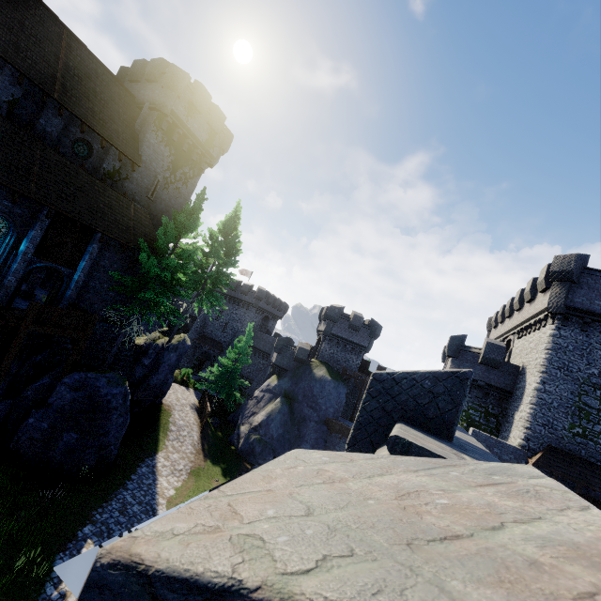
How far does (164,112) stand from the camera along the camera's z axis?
23359 mm

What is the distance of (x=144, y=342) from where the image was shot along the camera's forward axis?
2347 cm

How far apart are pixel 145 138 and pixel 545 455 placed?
1357 inches

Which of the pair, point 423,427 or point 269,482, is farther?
point 423,427

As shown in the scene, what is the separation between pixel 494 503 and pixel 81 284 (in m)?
23.0

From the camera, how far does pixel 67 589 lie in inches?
458

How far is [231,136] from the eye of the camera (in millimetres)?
29047

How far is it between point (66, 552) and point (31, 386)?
27.7 ft

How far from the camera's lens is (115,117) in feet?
71.3

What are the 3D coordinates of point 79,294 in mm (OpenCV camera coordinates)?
(-14224, -393, 19328)

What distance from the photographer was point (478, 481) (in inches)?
49.5

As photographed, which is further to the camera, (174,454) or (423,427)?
(174,454)

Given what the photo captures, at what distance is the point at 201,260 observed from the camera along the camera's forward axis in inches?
972

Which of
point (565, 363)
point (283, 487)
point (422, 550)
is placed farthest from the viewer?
point (565, 363)

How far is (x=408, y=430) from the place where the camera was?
3.45 metres

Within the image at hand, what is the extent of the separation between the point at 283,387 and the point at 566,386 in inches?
924

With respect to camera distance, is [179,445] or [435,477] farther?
[179,445]

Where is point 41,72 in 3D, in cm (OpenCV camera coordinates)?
(-1469, -1293, 1706)

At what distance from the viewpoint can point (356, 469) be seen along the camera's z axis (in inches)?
57.2

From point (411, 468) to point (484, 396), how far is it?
26935 mm

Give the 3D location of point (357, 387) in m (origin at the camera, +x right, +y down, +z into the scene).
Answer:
(6.95, 10.62, 36.75)

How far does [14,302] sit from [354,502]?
24.1 m

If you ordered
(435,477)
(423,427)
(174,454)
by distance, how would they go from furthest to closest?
(174,454) → (423,427) → (435,477)
